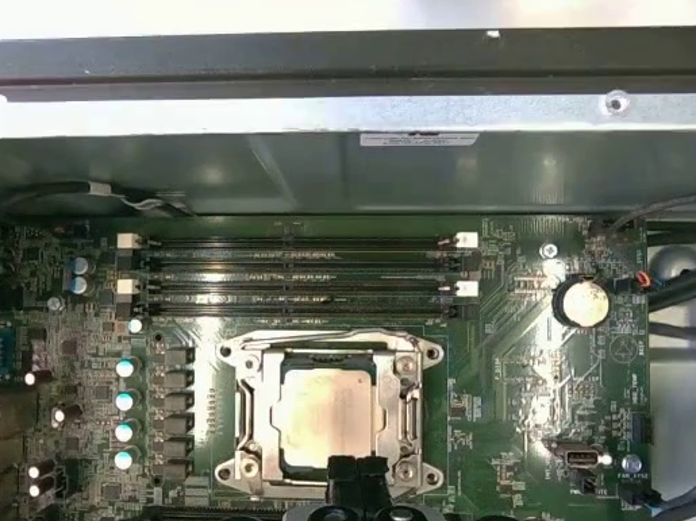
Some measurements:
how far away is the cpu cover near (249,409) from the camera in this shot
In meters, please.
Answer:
That's 0.24 meters.
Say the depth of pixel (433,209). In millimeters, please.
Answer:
About 233 millimeters from the camera.
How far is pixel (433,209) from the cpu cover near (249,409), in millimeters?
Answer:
Straight line: 120 millimeters.
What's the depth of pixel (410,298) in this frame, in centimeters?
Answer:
Roughly 24 centimeters.
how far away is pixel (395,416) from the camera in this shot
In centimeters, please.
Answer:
Close to 23 centimeters.
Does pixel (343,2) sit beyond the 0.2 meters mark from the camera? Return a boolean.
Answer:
True
